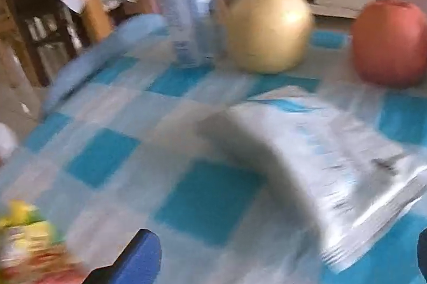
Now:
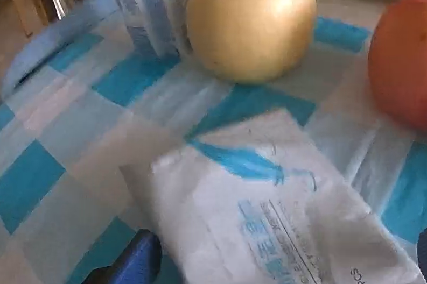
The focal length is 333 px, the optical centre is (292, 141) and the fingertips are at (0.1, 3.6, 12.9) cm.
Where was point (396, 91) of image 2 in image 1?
[371, 64]
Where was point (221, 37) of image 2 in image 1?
[255, 41]
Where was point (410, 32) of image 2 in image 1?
[375, 25]
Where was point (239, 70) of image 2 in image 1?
[267, 64]
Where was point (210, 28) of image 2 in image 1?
[248, 35]
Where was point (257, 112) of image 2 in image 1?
[281, 88]
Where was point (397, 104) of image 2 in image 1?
[372, 72]
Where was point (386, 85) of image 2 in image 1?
[364, 61]
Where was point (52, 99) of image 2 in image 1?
[109, 102]
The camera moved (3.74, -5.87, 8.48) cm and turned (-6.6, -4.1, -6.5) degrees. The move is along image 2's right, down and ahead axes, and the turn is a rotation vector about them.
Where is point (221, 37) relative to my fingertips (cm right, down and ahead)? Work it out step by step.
In image 1: (255, 41)
Lens distortion: small
Corrected for the turn = (255, 41) rotated by (6.6, 4.1, 6.5) degrees = (292, -4)
Disparity in x = 292 - 221 = 71 px
Pixels from centre = 292 - 292 = 0 px
Depth = (focal length · move right - pixels from centre · move ahead) / disparity = (333 · 3.74 - 0 · 8.48) / 71 = (1245.42 - 0) / 71 = 1245.42 / 71 = 17.5 cm
Right of the camera ≈ -3.9 cm
Down from the camera ≈ -5.8 cm
Offset = (right, down, depth) - fingertips = (-3.9, -5.8, 17.5) - (0.1, 3.6, 12.9) = (-4.0, -9.4, 4.6) cm
Between the fingers? no
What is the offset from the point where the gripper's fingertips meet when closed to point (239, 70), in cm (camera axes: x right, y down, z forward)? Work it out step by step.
In image 1: (267, 64)
Lens distortion: small
Corrected for the turn = (267, 64) rotated by (6.6, 4.1, 6.5) degrees = (302, 21)
Disparity in x = 302 - 239 = 63 px
Pixels from centre = 302 - 292 = 10 px
Depth = (focal length · move right - pixels from centre · move ahead) / disparity = (333 · 3.74 - 10 · 8.48) / 63 = (1245.42 - 84.8) / 63 = 1160.62 / 63 = 18.4 cm
Right of the camera = (x - centre x) · depth / focal length = (239 - 292) · 18.4 / 333 = -2.9 cm
Down from the camera = (y - centre y) · depth / focal length = (70 - 141) · 18.4 / 333 = -3.9 cm
Offset = (right, down, depth) - fingertips = (-2.9, -3.9, 18.4) - (0.1, 3.6, 12.9) = (-3.0, -7.5, 5.5) cm
Between the fingers? no
